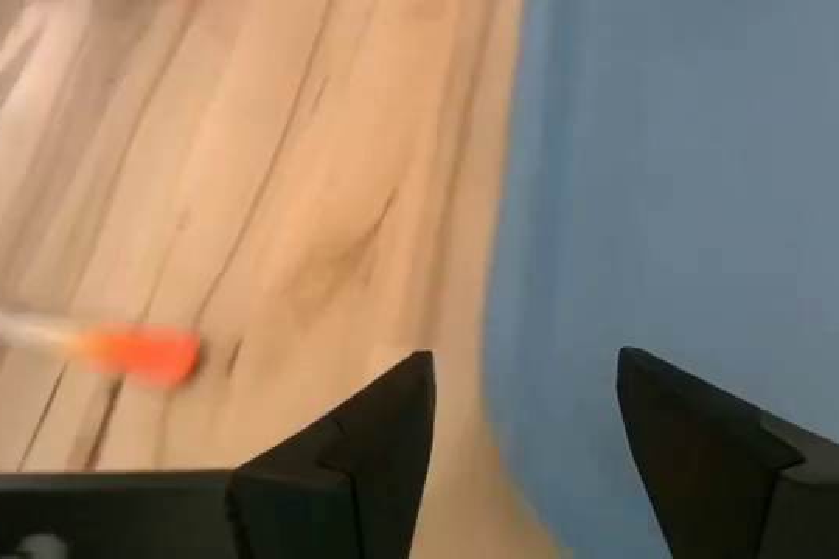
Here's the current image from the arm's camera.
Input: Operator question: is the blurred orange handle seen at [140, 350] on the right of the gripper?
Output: No.
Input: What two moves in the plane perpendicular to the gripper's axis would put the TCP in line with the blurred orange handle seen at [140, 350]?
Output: 121 mm left, 21 mm down.
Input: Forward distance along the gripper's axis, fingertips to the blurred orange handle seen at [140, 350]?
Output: Around 49 mm.
